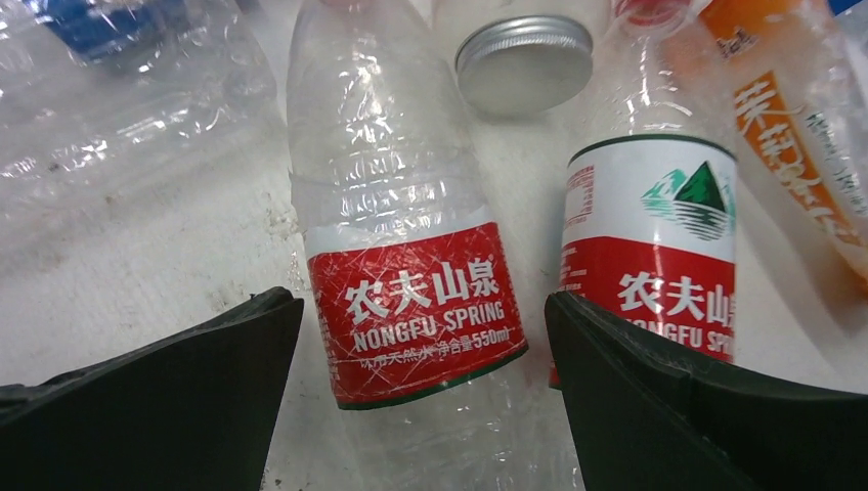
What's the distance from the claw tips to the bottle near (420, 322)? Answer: It's 0.6 inches.
